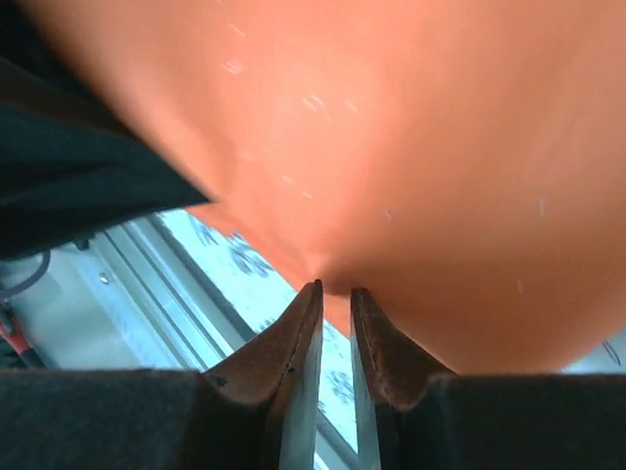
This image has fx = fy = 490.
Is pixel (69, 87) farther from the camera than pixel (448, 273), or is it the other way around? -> pixel (69, 87)
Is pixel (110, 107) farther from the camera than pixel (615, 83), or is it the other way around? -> pixel (110, 107)
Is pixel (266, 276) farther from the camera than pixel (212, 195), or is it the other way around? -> pixel (266, 276)
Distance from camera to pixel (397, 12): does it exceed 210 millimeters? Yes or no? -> no
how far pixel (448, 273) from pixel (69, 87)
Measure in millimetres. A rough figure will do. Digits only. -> 128
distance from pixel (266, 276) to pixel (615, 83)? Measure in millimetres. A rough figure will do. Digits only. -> 166
